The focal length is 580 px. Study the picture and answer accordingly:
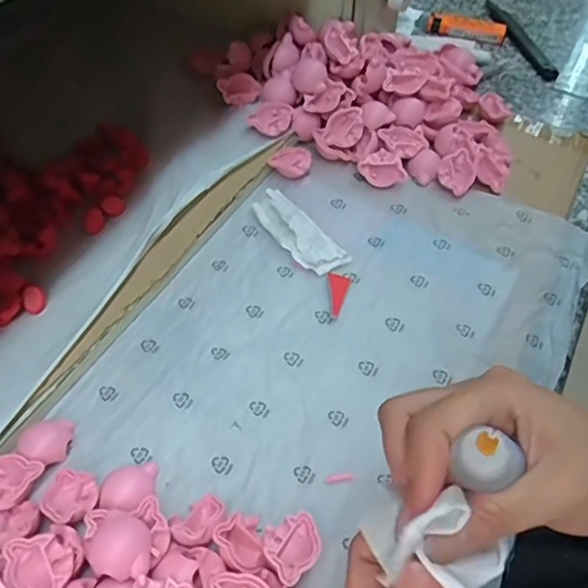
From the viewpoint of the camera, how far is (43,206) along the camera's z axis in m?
0.400

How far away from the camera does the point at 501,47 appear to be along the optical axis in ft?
1.995

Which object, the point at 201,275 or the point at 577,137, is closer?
the point at 201,275

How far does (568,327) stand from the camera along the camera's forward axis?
1.275 ft

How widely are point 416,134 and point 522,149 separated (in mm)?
100

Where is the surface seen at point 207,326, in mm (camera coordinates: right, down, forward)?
(-56, 21, 372)

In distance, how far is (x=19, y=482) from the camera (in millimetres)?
301

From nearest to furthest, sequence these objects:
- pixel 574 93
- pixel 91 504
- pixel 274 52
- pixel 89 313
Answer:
pixel 91 504, pixel 89 313, pixel 274 52, pixel 574 93

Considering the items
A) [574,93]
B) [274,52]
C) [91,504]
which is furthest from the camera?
[574,93]

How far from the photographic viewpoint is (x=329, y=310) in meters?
0.380

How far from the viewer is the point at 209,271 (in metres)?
0.402

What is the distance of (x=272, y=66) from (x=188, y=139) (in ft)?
0.336

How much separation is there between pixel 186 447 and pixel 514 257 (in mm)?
260

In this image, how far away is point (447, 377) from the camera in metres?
0.355

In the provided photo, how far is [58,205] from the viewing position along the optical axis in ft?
1.324

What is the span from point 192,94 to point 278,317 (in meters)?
0.232

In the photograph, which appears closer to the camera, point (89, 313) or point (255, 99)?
point (89, 313)

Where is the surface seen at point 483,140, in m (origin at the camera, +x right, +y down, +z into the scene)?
(0.155, -0.126, 0.474)

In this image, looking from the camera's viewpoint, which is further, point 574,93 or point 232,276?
point 574,93

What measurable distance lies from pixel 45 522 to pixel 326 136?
331 millimetres

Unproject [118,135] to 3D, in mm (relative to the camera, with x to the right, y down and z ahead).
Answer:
(-132, -119, 434)

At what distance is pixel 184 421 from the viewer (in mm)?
335

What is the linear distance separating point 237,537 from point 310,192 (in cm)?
26.0
